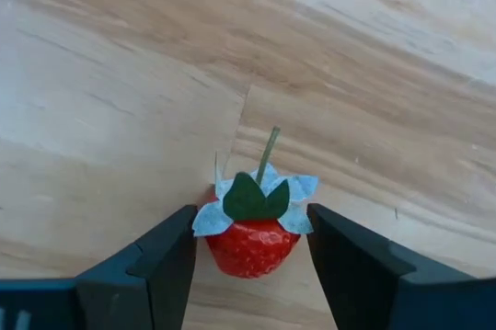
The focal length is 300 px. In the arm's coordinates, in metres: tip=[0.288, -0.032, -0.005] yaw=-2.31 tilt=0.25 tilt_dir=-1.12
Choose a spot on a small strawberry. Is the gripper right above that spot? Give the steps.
Small strawberry: pixel (251, 240)
Where the gripper would land: (256, 217)
Error right in the picture ≈ -0.006 m
Error up in the picture ≈ -0.001 m
Picture right, in the arm's axes = (cos(yaw), sin(yaw)) = (cos(-2.31), sin(-2.31)) = (-0.674, -0.739)
Picture up, in the arm's axes = (-sin(yaw), cos(yaw)) = (0.739, -0.674)
Move = error right × picture right + error up × picture up = -0.006 × (-0.674, -0.739) + (-0.001) × (0.739, -0.674) = (0.003, 0.005) m
New position = tip + move = (0.288, -0.032) + (0.003, 0.005) = (0.291, -0.027) m
Length of the move = √(0.003² + 0.005²) = 0.006 m
Lined up (within 0.02 m)? 0.006 < 0.02, so yes
